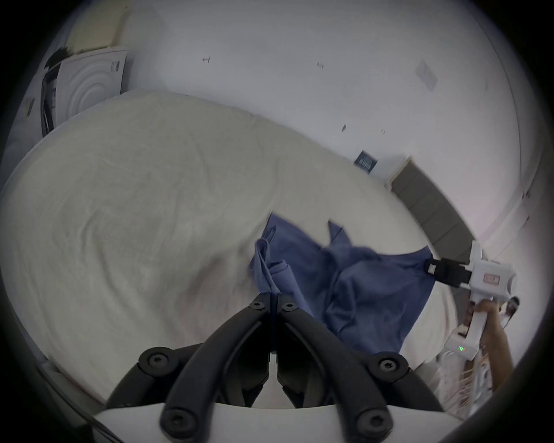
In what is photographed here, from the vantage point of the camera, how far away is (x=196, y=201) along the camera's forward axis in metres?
0.265

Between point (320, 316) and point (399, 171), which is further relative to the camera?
point (399, 171)

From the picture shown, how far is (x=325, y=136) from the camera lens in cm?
97.2

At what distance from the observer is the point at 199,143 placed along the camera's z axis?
378 millimetres

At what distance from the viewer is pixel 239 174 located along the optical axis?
36.1 cm

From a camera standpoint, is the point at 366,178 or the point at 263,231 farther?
the point at 366,178

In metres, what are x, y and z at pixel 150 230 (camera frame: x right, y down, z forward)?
(-0.187, 0.012, 0.195)

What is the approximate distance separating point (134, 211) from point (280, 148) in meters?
0.517

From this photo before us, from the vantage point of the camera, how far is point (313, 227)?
14.25 inches

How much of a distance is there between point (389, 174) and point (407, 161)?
0.210 metres

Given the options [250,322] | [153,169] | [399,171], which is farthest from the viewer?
[399,171]

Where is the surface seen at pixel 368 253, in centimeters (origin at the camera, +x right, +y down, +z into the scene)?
(19.4, 6.7, 31.4)

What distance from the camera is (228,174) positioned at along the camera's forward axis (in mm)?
345

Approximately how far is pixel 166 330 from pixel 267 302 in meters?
0.151

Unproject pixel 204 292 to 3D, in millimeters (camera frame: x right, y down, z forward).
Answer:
(-94, 90, 186)

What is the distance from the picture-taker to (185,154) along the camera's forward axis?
0.326m

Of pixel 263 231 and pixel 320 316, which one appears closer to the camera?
pixel 320 316

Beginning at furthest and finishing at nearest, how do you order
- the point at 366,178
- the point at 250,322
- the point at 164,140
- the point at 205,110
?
the point at 366,178 → the point at 205,110 → the point at 164,140 → the point at 250,322

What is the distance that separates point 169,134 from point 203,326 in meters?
0.465

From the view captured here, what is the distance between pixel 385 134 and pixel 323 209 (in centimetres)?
101.6

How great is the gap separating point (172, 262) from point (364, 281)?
0.308 meters

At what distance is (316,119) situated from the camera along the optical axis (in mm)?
895

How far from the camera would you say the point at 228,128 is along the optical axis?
0.513 m
